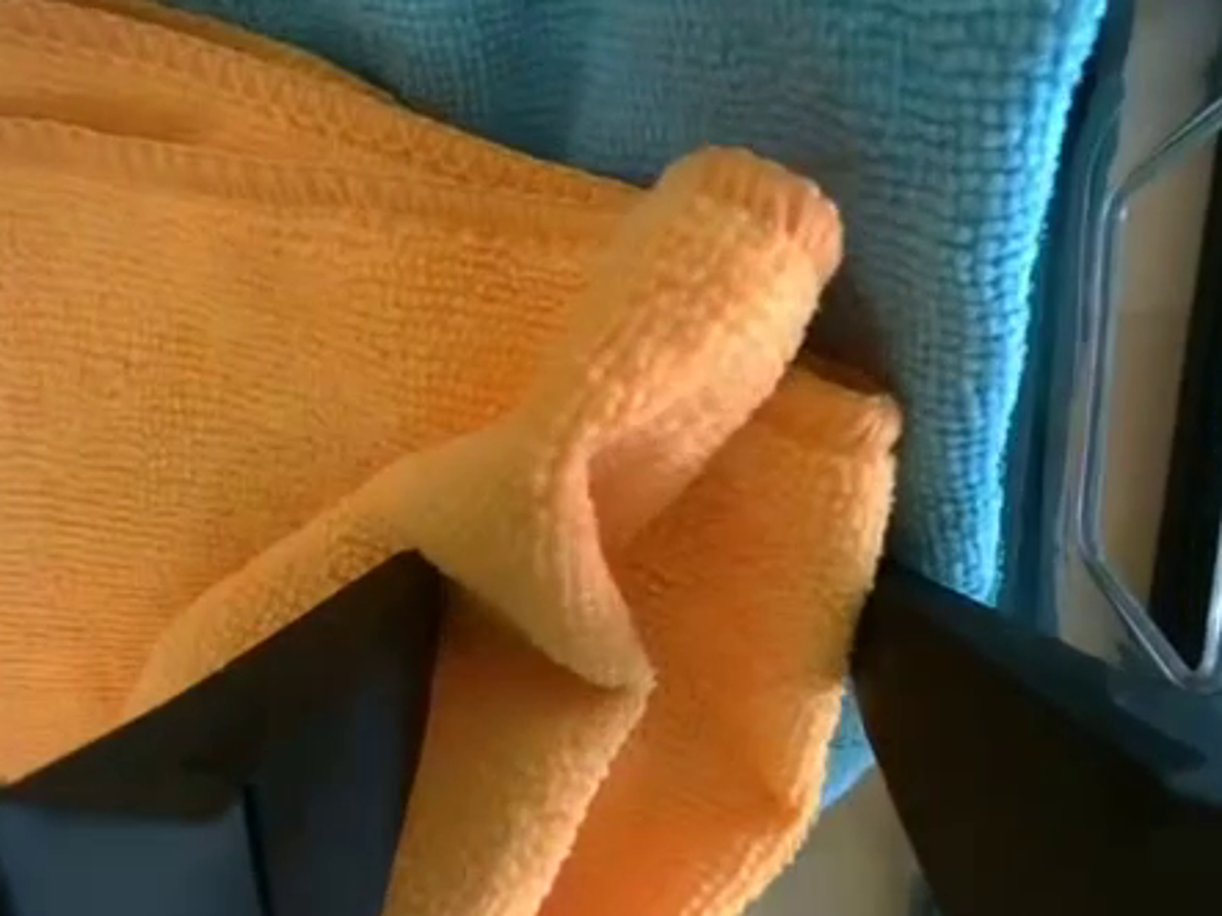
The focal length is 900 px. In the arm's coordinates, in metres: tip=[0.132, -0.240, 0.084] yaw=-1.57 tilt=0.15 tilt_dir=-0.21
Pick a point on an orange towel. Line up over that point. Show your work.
Orange towel: at (111, 307)
Going straight down, the gripper lands at: (661, 598)
Offset right in the image ≈ -0.074 m
Offset up in the image ≈ 0.034 m
Image right, in the arm's axes = (cos(yaw), sin(yaw)) = (cos(-1.57), sin(-1.57)) = (0.001, -1.000)
Image up, in the arm's axes = (-sin(yaw), cos(yaw)) = (1.000, 0.001)
Move = offset right × image right + offset up × image up = -0.074 × (0.001, -1.000) + 0.034 × (1.000, 0.001) = (0.034, 0.074) m
New position = tip + move = (0.132, -0.240) + (0.034, 0.074) = (0.166, -0.166) m
Distance to move = √(0.034² + 0.074²) = 0.081 m
Already lined up (within 0.02 m)? 0.081 ≥ 0.02, so no
